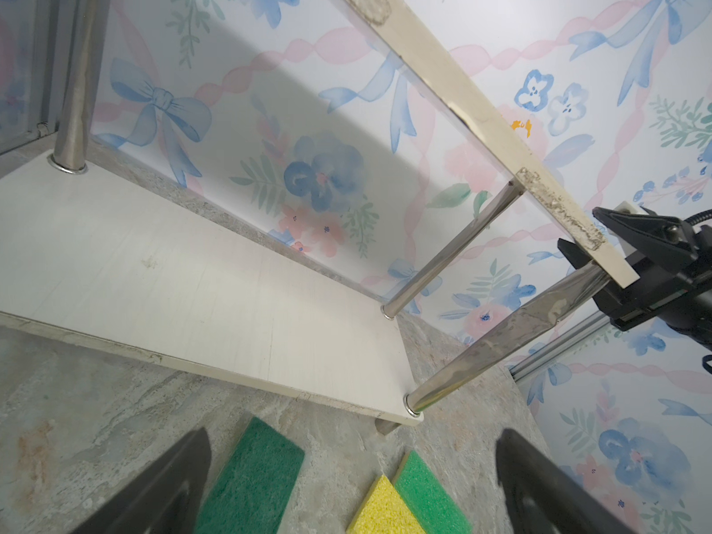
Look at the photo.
<question>What depth does the camera see point (624, 74) at? Give it in centimeters. A rough figure will do. Just the number.</question>
<answer>51</answer>
<question>How far is point (133, 312) from where the picture was taken? Give it in centimeters. A rough figure will do. Just the number.</question>
<answer>26</answer>
<question>Tell me if point (466, 488) is farther away than point (20, 160).</question>
<answer>yes</answer>
<question>Estimate how far point (612, 155) lies from point (624, 74) in the physical scene. Give it in centimeters. A rough figure will do. Just the number.</question>
<answer>13</answer>
<question>Point (317, 348) vs point (612, 155): is the first one farther from the camera?</question>
<answer>no</answer>
<question>Tell me the distance from the camera to point (607, 326). Give it in centimeters. A rough figure will do. Just the number.</question>
<answer>82</answer>
